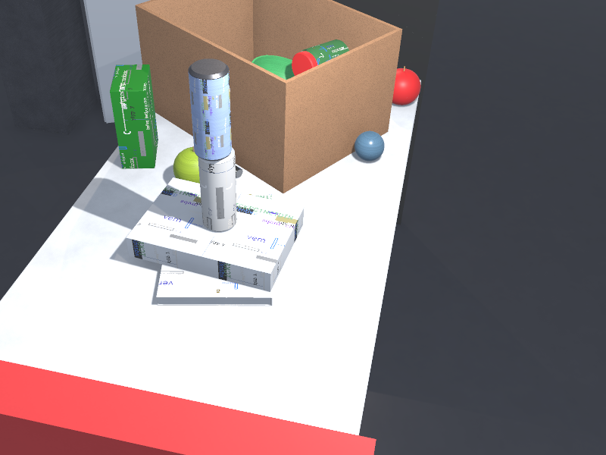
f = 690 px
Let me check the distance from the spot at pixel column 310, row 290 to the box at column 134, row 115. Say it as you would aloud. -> forty-four centimetres
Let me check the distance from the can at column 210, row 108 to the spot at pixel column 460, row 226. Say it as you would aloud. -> one hundred fifty-one centimetres
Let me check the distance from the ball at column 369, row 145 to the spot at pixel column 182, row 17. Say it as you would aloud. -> forty-six centimetres
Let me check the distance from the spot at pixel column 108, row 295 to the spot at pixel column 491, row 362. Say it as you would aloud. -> one hundred sixteen centimetres
